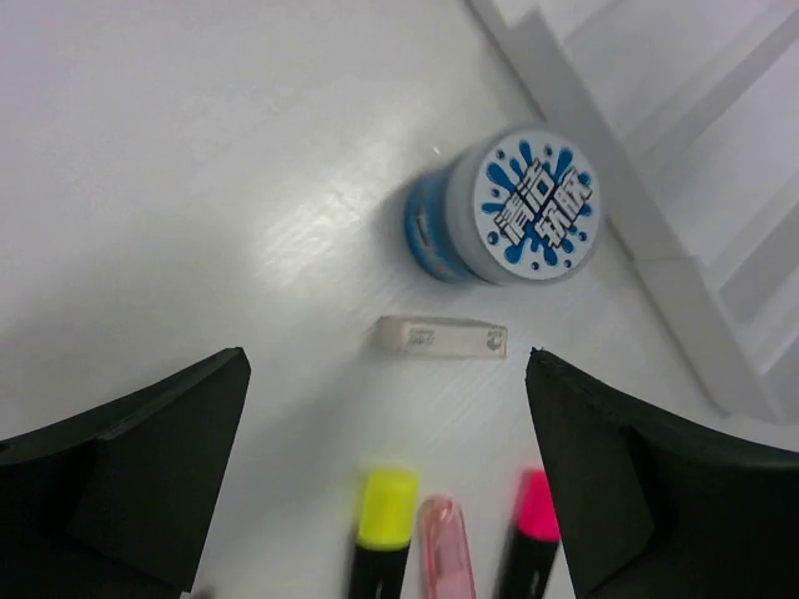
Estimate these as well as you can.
(1) Using the camera's axis convention (x right, y down, z forward), give the vector in inches that goes from the gripper's fingertips to the pink stub.
Solution: 1.1, 4.4, 3.9
